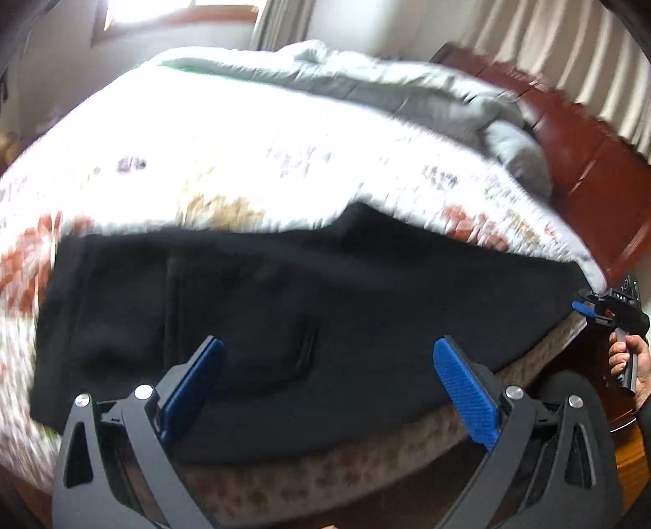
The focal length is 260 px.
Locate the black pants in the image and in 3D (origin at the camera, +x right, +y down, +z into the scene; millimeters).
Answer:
[328,295], at (2, 26, 213)

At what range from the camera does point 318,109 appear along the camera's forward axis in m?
0.69

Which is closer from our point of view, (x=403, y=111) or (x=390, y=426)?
(x=390, y=426)

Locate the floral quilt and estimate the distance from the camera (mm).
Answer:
[203, 162], 336 mm

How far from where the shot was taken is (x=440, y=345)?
105 mm

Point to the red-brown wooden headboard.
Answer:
(599,162)

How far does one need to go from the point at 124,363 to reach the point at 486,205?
0.63 meters

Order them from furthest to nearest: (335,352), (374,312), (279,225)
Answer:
(279,225) → (374,312) → (335,352)

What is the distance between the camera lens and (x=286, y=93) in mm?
807

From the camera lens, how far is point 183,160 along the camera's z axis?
33.3 cm

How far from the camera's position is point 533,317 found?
0.872 feet

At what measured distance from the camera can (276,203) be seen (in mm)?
300

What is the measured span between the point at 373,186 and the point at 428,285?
195mm

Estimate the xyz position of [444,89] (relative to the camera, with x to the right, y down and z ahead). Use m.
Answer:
(0.446, -0.670, 0.729)

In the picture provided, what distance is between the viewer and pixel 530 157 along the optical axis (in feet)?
2.21

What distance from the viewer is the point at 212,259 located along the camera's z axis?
7.41 inches

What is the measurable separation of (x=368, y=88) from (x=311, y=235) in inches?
33.73

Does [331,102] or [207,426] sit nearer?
[207,426]

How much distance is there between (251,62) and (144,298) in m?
1.20

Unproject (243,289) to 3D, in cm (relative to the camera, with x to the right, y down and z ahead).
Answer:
(-6.2, 1.8, 18.4)

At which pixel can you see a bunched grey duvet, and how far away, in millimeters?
(411, 91), 752 millimeters
